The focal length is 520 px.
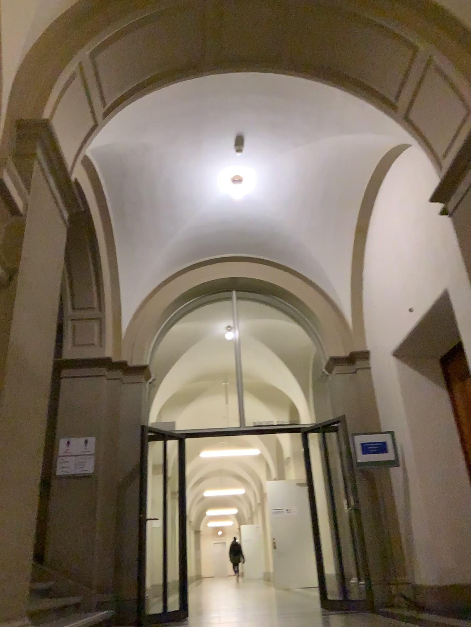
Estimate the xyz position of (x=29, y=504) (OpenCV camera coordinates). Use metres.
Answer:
(-1.04, 1.01, 2.66)

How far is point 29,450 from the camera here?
9.02 ft

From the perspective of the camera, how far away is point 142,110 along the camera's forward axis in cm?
482

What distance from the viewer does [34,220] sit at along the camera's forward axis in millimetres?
3055

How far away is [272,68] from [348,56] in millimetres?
654

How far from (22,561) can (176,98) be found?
3984mm

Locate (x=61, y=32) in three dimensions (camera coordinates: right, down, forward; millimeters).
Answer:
(-1175, -1870, 3549)

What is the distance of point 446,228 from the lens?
4688 mm

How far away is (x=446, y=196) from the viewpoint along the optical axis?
397cm

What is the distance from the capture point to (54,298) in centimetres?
338

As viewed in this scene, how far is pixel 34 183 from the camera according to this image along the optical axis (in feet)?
10.2

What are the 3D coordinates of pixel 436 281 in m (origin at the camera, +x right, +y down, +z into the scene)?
(1.88, -0.24, 4.86)

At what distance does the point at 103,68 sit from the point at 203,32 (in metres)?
0.94

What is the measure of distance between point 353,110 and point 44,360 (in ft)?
11.9

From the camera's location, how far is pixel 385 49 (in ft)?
13.3

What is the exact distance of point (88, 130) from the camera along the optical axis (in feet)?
13.4
